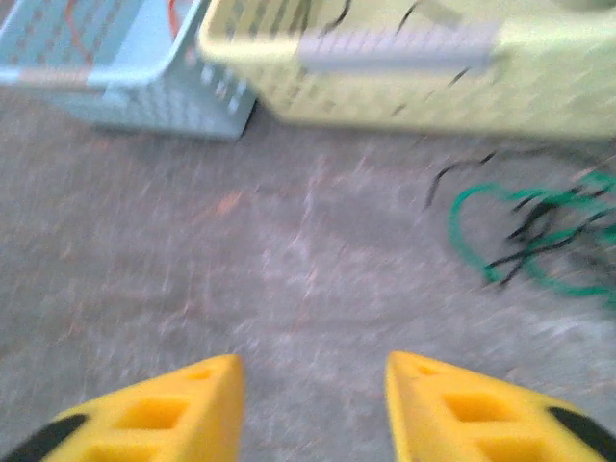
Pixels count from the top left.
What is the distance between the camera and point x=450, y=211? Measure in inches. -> Point x=450, y=211 sits about 7.8 inches away.
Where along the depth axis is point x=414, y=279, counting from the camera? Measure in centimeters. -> Looks like 19.3 centimeters.
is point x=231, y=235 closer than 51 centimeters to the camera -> Yes
